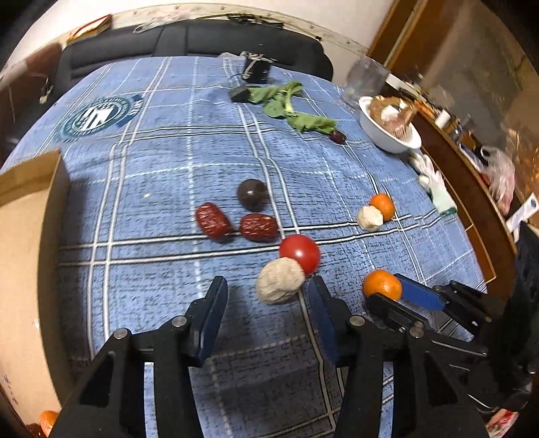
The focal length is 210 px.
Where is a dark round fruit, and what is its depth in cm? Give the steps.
Pixel: (252, 194)
Edges: (247, 210), (257, 179)
Size in the image = sqrt((257 - 247)^2 + (210 - 179)^2) = 33 px
Real size: about 2.7 cm
Distance from the camera = focal length * real size / size in the image = 210 * 2.7 / 33 = 17.2 cm
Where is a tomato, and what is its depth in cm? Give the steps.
Pixel: (300, 253)
Edges: (283, 239), (319, 264)
Size in the image = sqrt((319 - 283)^2 + (264 - 239)^2) = 44 px
Real size: about 3.1 cm
Distance from the camera = focal length * real size / size in the image = 210 * 3.1 / 44 = 14.8 cm
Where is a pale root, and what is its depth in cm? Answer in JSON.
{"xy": [279, 284], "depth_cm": 12.1}
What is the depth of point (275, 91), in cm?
31.3
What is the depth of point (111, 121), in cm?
19.7
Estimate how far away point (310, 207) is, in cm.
19.9
